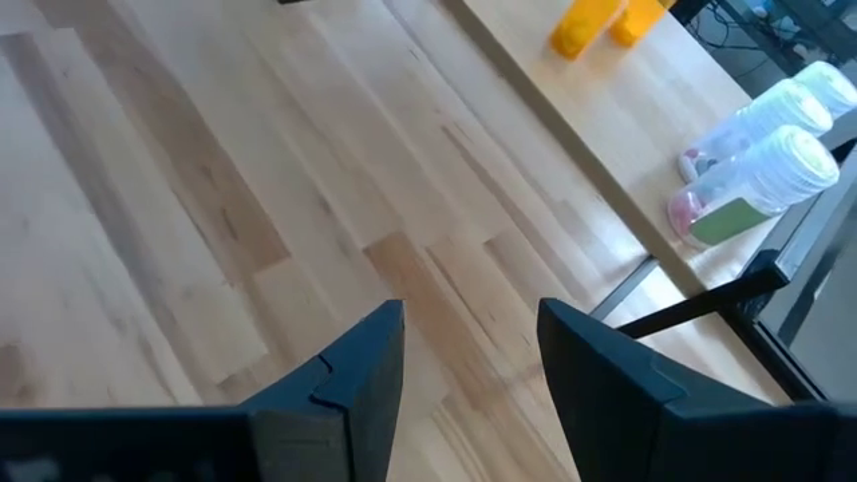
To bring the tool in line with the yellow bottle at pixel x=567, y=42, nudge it right.
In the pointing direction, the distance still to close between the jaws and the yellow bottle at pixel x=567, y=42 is 18 centimeters.
